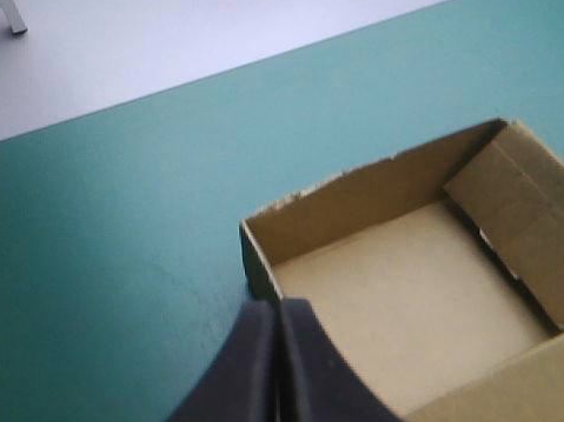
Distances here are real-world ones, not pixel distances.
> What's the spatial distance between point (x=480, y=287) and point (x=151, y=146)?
15.3 inches.
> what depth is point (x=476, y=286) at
22.5 inches.
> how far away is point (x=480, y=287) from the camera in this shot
22.4 inches.
